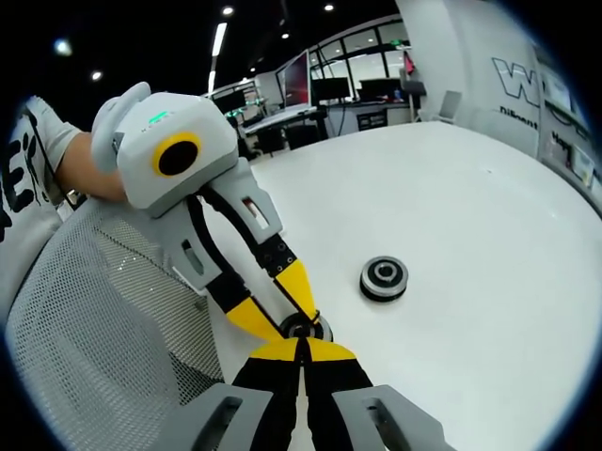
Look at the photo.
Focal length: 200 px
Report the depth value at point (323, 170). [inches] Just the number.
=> 15.7
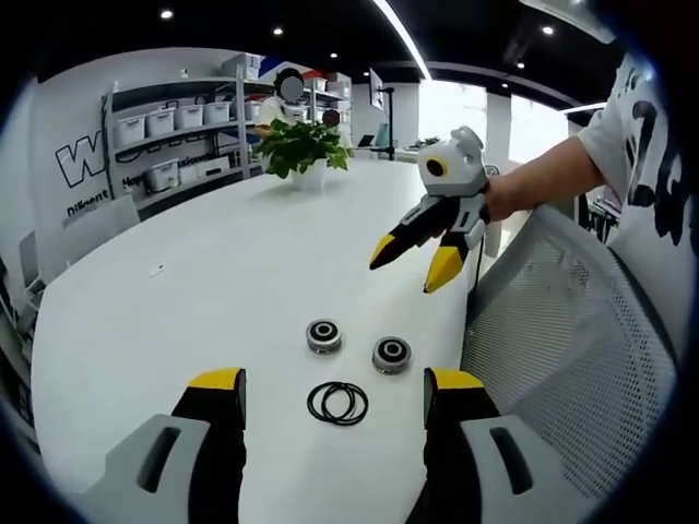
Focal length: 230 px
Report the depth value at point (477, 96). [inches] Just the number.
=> 139.7
